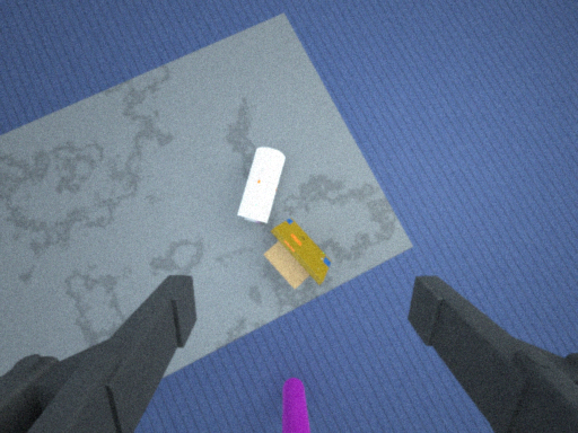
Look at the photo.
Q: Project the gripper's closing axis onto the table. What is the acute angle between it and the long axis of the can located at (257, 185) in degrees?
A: 76°.
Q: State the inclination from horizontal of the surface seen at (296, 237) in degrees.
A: 65°.
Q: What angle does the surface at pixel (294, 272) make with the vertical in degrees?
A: 90°.
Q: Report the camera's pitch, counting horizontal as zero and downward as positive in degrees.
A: 83°.
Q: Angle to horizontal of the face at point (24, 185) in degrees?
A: 0°.
